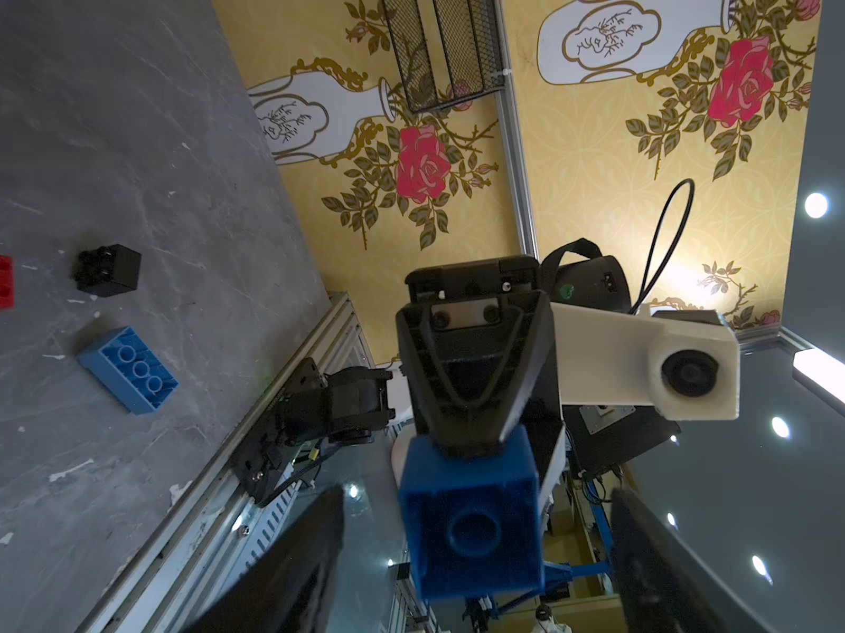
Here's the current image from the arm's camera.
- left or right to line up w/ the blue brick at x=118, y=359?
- Left.
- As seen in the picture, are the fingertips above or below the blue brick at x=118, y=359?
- Below.
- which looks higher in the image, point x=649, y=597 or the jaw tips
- The jaw tips.
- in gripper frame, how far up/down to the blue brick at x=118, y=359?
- 72 mm down.
